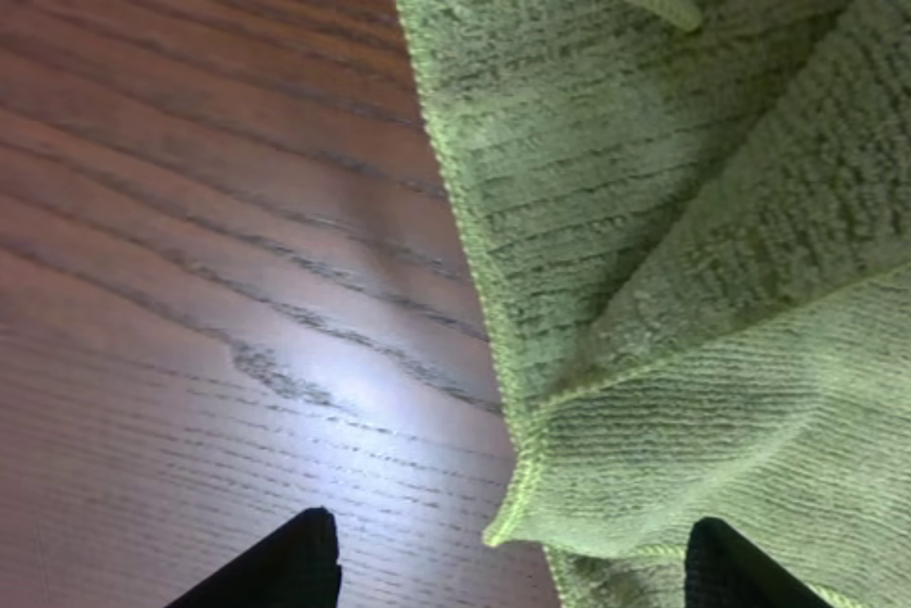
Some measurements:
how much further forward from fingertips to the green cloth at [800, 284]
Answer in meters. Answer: 0.028 m forward.
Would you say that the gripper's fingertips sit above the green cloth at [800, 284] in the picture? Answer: No.
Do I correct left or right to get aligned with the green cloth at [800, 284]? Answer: Looks like right.
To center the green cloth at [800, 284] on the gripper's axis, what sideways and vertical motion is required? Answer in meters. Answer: Move the gripper 0.050 m right and 0.036 m up.
